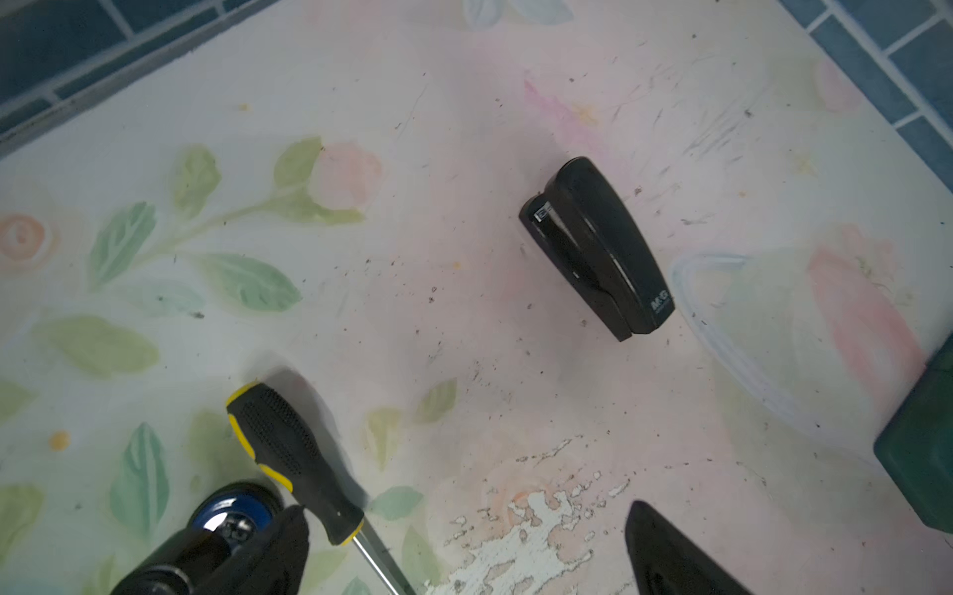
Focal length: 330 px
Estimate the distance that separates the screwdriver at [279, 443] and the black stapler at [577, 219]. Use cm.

18.0 cm

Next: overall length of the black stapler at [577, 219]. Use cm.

9.8 cm

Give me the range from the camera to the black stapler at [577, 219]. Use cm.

17.9 cm

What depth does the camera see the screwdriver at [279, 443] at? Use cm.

15.2 cm

